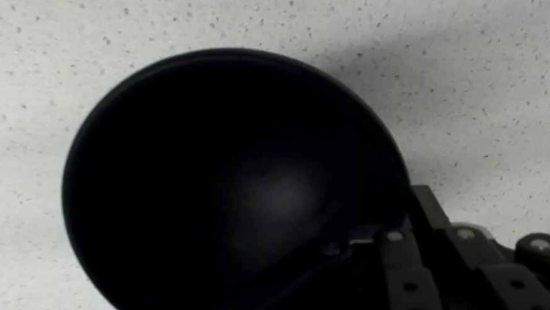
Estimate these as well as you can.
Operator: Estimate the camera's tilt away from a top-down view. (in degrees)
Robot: 28 deg
